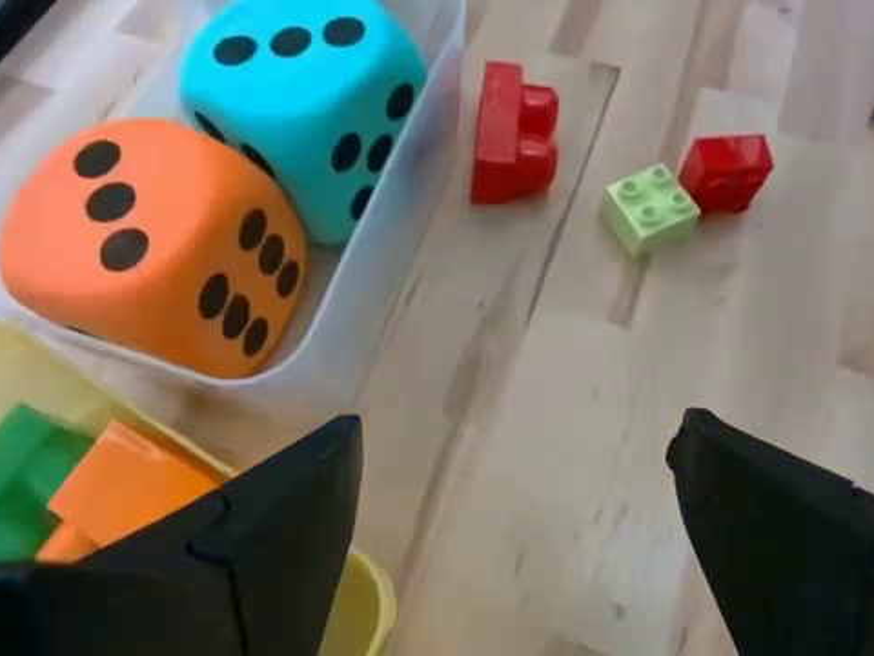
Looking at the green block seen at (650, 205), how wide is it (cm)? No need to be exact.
4

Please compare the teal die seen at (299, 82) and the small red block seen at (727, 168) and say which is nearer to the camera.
teal die

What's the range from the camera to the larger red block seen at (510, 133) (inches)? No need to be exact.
11

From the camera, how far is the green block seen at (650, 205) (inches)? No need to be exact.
10

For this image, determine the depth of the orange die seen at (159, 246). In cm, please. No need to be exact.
19

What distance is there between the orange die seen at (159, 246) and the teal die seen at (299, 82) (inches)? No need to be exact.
3

